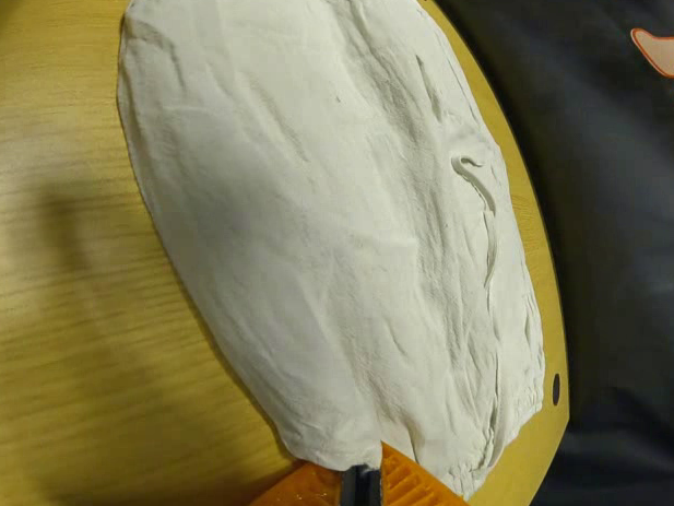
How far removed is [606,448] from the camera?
1.586ft

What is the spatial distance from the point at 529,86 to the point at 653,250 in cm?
46.3

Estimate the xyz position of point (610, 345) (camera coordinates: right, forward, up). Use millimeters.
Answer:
(551, 523, -191)

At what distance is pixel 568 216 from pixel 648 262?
0.20 metres

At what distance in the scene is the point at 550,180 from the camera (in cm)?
60.4

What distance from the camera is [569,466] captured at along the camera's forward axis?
0.54 metres

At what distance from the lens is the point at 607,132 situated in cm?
49.9

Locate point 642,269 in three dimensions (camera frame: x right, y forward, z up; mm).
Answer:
(571, 472, -8)

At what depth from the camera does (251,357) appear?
116mm

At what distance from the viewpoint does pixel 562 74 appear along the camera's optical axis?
0.55m

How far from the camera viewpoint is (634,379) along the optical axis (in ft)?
1.55

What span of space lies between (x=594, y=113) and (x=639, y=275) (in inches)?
14.90

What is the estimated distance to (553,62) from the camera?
0.55 metres

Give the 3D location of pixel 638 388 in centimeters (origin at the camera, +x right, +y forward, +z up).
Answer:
(61.9, 46.3, -28.7)

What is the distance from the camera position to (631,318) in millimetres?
490
